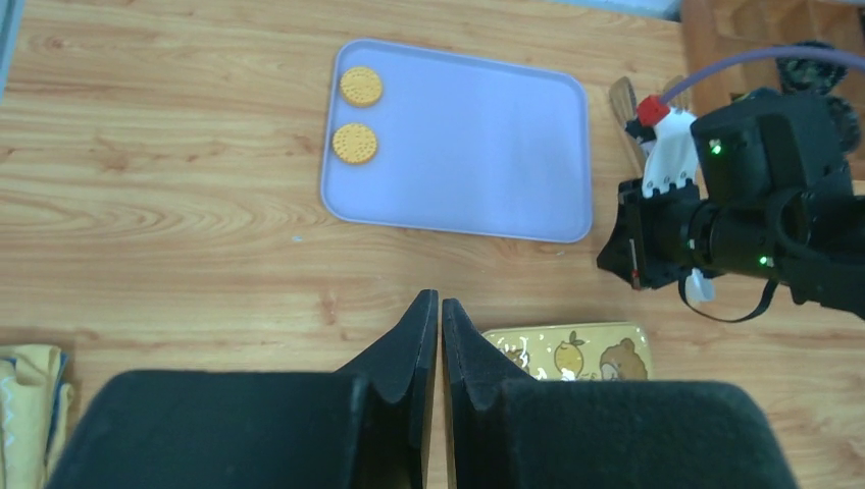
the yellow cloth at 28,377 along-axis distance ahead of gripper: 58 millimetres
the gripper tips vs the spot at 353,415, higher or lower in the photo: higher
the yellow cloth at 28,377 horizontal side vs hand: left
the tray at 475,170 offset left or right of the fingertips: right: 36 millimetres
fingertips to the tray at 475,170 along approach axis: 313 millimetres
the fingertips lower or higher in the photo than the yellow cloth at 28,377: higher
